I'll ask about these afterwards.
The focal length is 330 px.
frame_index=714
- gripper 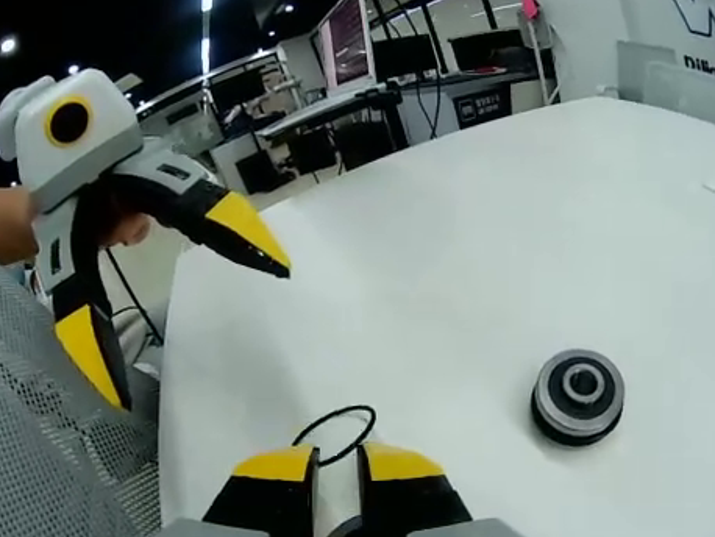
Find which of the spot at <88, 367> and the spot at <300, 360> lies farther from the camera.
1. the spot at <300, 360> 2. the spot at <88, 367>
1.
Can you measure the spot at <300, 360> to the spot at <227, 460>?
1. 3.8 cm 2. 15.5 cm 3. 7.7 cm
3.
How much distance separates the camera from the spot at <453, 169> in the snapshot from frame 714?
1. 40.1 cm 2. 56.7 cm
1.
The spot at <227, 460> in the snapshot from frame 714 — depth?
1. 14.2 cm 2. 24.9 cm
1.
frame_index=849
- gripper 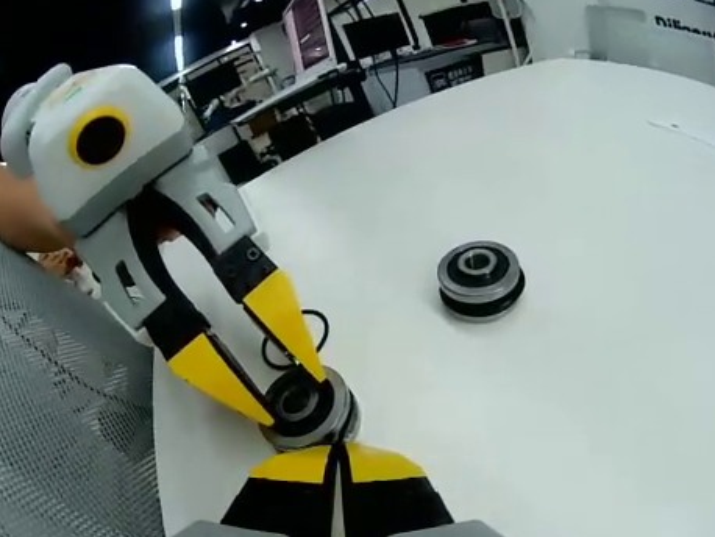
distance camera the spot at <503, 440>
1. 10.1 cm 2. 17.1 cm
1.
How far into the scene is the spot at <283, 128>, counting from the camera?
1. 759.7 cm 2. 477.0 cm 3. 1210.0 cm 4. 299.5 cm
4.
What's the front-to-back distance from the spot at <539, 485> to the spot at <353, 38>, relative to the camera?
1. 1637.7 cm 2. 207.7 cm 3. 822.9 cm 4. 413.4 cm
2.
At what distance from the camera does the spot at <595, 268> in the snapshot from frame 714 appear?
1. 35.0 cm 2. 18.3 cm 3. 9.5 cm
2.
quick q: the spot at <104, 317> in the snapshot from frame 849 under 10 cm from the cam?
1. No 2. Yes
1.
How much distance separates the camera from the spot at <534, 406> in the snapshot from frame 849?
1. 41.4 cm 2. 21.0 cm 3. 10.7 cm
3.
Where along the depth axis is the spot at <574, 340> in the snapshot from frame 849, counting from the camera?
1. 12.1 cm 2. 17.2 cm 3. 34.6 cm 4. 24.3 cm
1.
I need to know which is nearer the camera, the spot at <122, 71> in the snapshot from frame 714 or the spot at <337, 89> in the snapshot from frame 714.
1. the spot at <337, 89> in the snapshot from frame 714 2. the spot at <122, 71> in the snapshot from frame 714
1.
